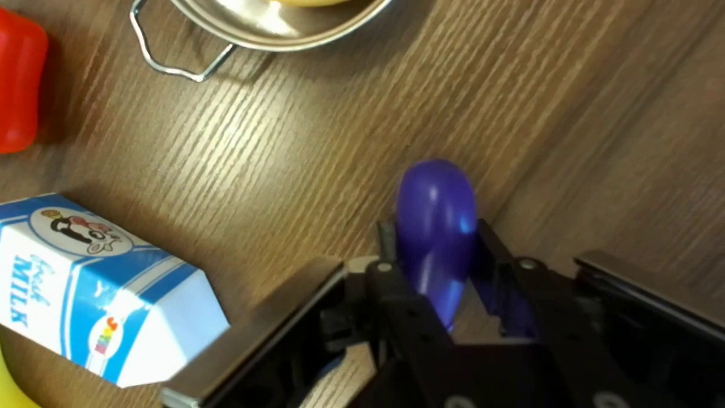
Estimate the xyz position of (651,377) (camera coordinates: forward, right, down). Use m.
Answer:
(0.102, 0.070, 0.042)

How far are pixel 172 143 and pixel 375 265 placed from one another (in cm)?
11.4

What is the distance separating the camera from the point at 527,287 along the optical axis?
0.111 m

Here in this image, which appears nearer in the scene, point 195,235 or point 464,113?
point 464,113

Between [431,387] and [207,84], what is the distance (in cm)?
15.5

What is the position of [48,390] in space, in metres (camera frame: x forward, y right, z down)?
(0.220, -0.167, 0.097)

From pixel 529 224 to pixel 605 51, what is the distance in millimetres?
72

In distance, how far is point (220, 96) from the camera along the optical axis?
0.579 feet

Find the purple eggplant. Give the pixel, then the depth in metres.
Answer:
[435,198], 0.147 metres

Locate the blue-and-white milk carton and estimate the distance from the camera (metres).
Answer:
[97, 288], 0.153 metres

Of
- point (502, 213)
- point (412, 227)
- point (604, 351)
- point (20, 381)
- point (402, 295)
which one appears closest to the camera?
point (604, 351)

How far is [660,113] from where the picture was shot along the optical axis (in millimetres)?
160

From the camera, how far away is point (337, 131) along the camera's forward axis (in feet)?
0.573

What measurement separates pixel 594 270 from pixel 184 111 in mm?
167

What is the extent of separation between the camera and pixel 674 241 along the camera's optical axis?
0.170 m

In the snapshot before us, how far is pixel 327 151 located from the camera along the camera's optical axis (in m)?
0.177

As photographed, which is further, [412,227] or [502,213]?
[502,213]

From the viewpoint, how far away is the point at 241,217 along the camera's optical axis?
18.8 centimetres

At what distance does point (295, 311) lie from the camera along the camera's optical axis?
104 millimetres
